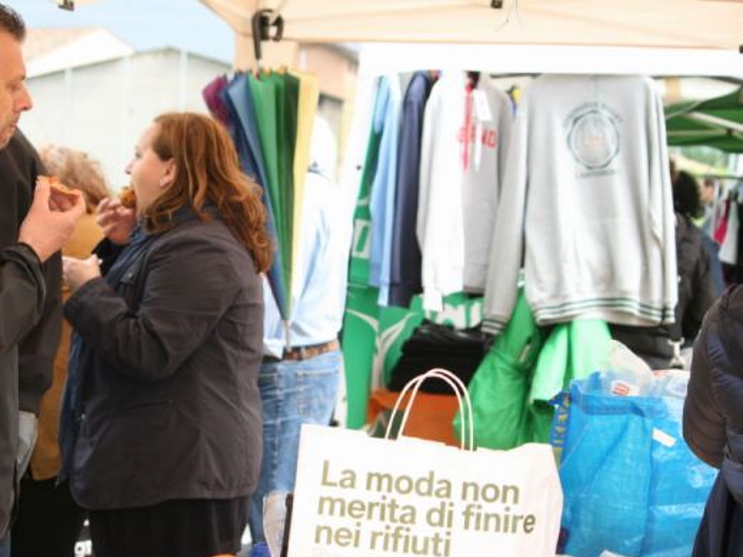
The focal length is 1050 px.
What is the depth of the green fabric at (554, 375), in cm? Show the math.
Edges: (608, 329), (526, 435)
True span: about 43.2 cm
Apparent span = sqrt((608 - 526)^2 + (435 - 329)^2) = 134 px
Distance from the camera = focal length * true span / apparent span = 1050 * 43.2 / 134 = 338.5 cm
